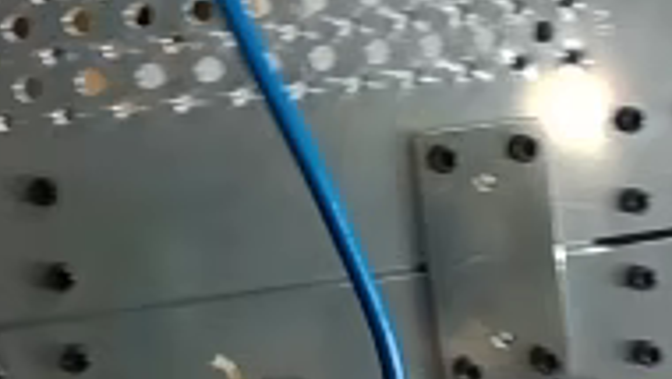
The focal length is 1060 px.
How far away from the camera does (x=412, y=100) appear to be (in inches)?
15.17

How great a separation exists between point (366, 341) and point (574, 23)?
0.14m

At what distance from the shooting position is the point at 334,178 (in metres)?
0.39

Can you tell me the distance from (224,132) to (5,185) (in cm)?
7.6

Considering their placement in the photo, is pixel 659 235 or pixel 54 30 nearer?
pixel 54 30

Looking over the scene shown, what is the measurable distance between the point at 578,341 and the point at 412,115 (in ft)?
0.35

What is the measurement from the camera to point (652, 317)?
0.40 metres

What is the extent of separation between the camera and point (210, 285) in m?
0.39

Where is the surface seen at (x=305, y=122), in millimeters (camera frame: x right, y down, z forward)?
(-10, -24, 382)

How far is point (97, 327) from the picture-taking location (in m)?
0.38

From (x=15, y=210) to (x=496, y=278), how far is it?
17.2cm

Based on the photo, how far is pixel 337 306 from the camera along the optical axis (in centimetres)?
39.1

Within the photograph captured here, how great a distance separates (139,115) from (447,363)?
0.14 m

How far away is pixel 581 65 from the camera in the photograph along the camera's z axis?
15.35 inches

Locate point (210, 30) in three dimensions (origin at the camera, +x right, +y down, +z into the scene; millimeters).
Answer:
(-43, -54, 376)

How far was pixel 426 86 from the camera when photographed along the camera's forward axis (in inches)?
15.18

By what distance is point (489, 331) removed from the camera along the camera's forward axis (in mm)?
392

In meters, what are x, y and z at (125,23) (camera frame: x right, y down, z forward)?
(-0.071, -0.056, 0.374)

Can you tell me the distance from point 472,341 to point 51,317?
0.15 metres
